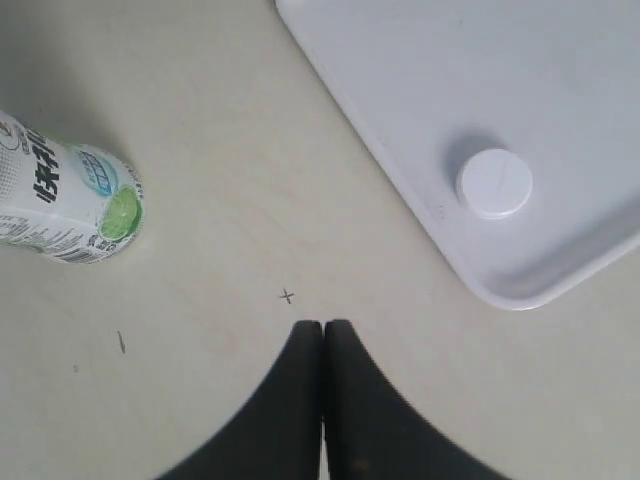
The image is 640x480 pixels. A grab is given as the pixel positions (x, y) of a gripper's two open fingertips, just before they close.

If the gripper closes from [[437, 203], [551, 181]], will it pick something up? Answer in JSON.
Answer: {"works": true}

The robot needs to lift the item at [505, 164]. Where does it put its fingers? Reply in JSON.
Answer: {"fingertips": [[451, 150], [533, 222]]}

